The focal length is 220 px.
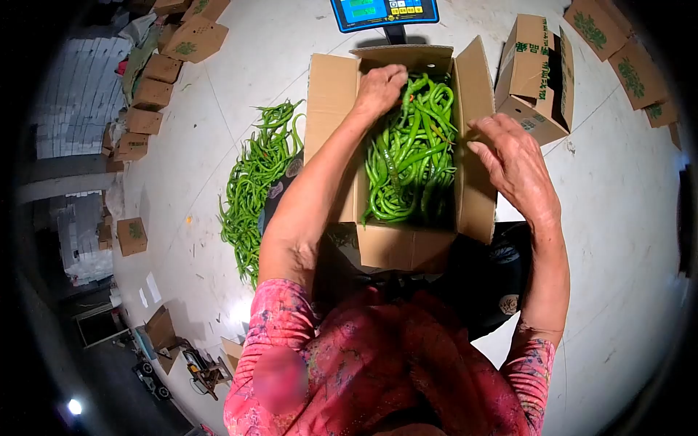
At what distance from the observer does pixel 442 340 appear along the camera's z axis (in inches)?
11.03

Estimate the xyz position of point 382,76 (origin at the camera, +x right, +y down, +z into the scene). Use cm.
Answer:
(4.1, -22.4, 29.5)

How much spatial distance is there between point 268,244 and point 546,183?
0.340 m

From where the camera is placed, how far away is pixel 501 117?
0.666 feet

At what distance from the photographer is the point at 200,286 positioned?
3.734 feet

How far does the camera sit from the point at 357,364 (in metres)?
0.238

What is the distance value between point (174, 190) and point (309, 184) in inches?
57.53

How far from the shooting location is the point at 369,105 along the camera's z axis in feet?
0.960

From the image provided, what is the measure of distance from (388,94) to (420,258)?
0.986ft

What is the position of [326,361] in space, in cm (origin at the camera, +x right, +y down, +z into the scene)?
(-3.5, 17.2, 23.1)

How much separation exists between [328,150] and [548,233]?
0.292m

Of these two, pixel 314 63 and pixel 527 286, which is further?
pixel 314 63

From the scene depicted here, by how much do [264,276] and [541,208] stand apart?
330mm

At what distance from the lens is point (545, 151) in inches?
21.17

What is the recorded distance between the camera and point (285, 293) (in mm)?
239

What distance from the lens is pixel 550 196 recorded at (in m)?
0.166

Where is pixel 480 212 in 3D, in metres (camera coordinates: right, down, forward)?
(0.189, -0.011, 0.301)

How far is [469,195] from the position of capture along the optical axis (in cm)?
33.3

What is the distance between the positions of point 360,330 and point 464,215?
25.3 cm
